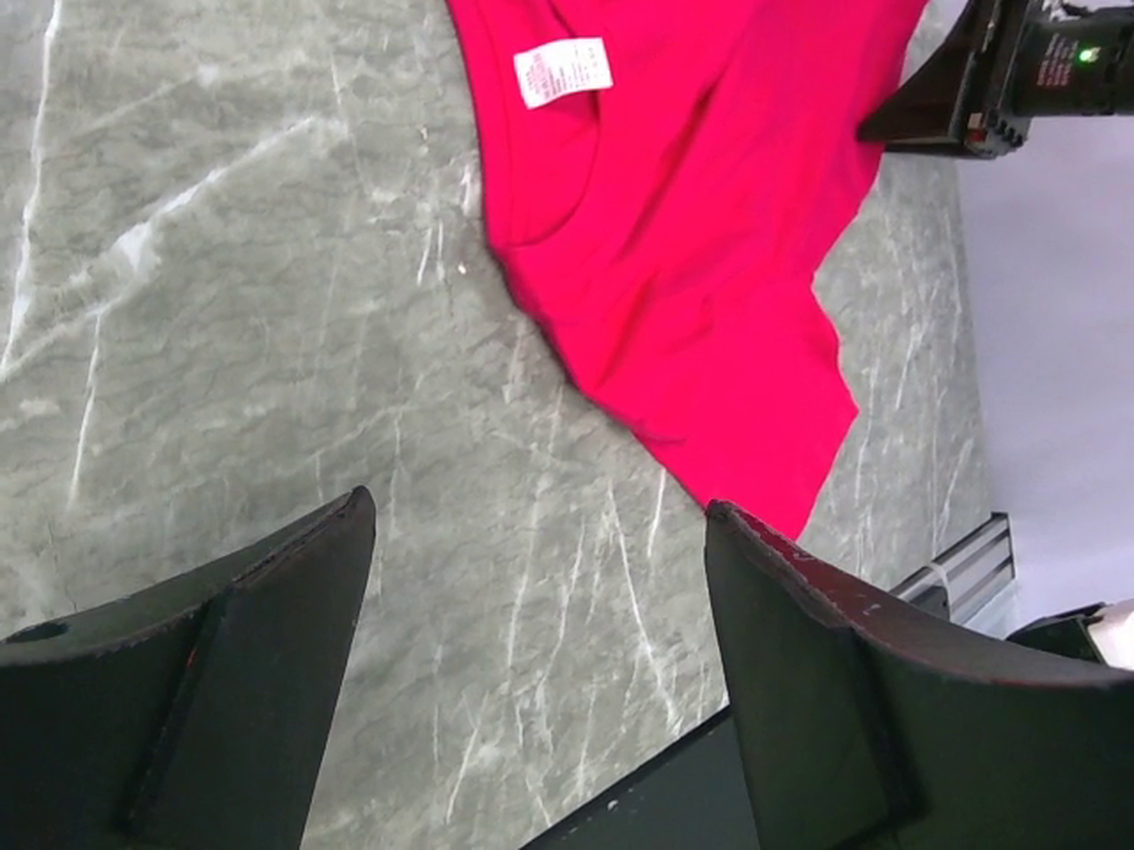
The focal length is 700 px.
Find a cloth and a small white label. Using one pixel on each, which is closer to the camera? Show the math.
Cloth: pixel (667, 208), depth: about 37.4 cm
Small white label: pixel (569, 66), depth: about 31.0 cm
Comparison: 31.0 < 37.4
Closer: small white label
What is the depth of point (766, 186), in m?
0.44
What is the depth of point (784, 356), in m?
0.45
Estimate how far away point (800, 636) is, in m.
0.09
